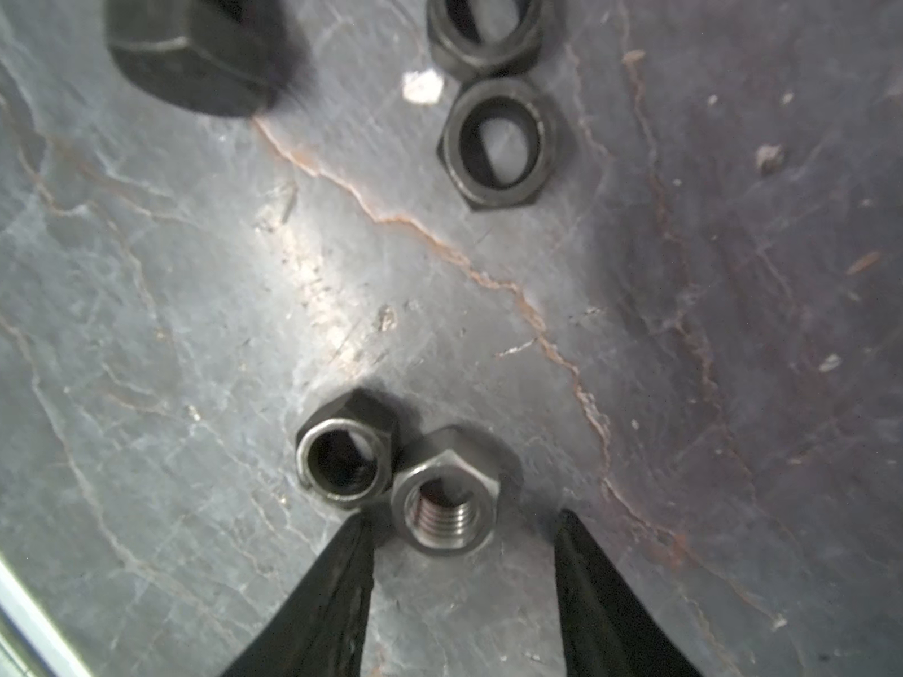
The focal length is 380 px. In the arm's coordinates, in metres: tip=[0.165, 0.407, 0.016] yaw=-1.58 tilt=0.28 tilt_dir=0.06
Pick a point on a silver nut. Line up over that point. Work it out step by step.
Silver nut: pixel (444, 499)
Going straight down, the gripper lands at: (458, 540)
Error right in the picture ≈ -0.003 m
Error up in the picture ≈ 0.010 m
Picture right, in the arm's axes = (cos(yaw), sin(yaw)) = (cos(-1.58), sin(-1.58)) = (-0.009, -1.000)
Picture up, in the arm's axes = (-sin(yaw), cos(yaw)) = (1.000, -0.009)
Move = error right * picture right + error up * picture up = -0.003 * (-0.009, -1.000) + 0.010 * (1.000, -0.009) = (0.010, 0.003) m
Target = tip + move = (0.165, 0.407) + (0.010, 0.003) = (0.175, 0.410) m
Length of the move = sqrt(0.010^2 + 0.003^2) = 0.010 m
Lined up already (within 0.02 m)? 0.010 < 0.02, so yes
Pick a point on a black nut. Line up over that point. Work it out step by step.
Black nut: pixel (474, 60)
Going straight down, the gripper lands at: (458, 540)
Error right in the picture ≈ 0.003 m
Error up in the picture ≈ 0.097 m
Picture right, in the arm's axes = (cos(yaw), sin(yaw)) = (cos(-1.58), sin(-1.58)) = (-0.009, -1.000)
Picture up, in the arm's axes = (-sin(yaw), cos(yaw)) = (1.000, -0.009)
Move = error right * picture right + error up * picture up = 0.003 * (-0.009, -1.000) + 0.097 * (1.000, -0.009) = (0.097, -0.004) m
Target = tip + move = (0.165, 0.407) + (0.097, -0.004) = (0.262, 0.403) m
Length of the move = sqrt(0.097^2 + (-0.004)^2) = 0.097 m
Lined up already (within 0.02 m)? 0.097 >= 0.02, so no
